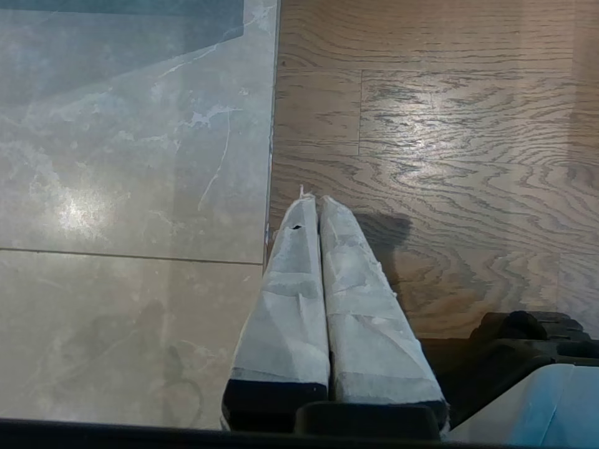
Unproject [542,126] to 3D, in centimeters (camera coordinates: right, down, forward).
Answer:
(36.1, -14.6, 61.1)

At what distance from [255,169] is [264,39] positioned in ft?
0.648

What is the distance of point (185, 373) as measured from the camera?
0.598m

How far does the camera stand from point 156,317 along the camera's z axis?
0.596m

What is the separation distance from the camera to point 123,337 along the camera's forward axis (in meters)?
0.596

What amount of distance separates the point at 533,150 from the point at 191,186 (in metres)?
0.512

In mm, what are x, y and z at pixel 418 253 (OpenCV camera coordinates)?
(178, 44, 608)

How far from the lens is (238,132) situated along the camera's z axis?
603 millimetres

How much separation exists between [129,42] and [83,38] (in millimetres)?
72

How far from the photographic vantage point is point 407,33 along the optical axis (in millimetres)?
608

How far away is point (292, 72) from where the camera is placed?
605 mm

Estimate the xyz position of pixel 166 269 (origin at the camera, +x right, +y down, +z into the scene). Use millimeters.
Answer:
(-200, 69, 597)

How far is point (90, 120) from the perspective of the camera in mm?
597

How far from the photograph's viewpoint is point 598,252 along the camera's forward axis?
24.09 inches

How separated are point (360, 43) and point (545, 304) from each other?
479 millimetres

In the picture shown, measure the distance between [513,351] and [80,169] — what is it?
0.614 meters

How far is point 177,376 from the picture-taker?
598 millimetres

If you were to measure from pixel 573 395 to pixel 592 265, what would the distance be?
1.098 ft
